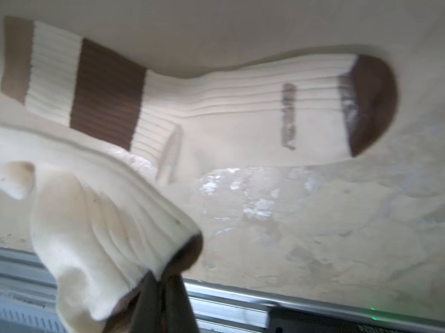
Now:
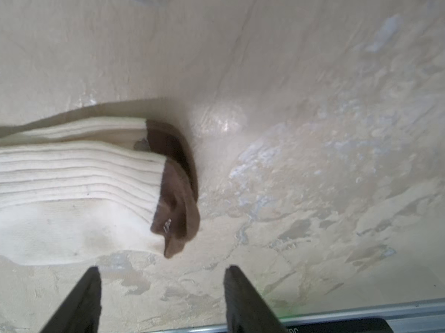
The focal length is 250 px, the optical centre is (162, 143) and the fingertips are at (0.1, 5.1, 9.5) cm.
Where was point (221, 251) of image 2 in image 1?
[360, 219]
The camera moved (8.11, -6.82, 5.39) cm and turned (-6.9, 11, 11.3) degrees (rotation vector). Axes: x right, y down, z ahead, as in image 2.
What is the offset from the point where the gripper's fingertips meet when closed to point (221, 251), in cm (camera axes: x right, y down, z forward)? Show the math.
Match in image 1: (360, 219)
Lens distortion: small
Corrected for the turn = (360, 219) rotated by (6.9, -11, -11.3) degrees = (295, 150)
Shift in y = 150 - 251 = -101 px
Pixels from centre = 150 - 143 = 7 px
Depth = (focal length × move down - pixels from centre × move ahead) / shift = (250 × (-6.82) - 7 × 5.39) / (-101) = (-1705 - 37.73) / (-101) = -1742.73 / (-101) = 17.3 cm
Right of the camera ≈ 4.1 cm
Down from the camera ≈ 7.0 cm
Offset = (right, down, depth) - fingertips = (4.1, 7.0, 17.3) - (0.1, 5.1, 9.5) = (4.0, 1.9, 7.8) cm
Between the fingers? no
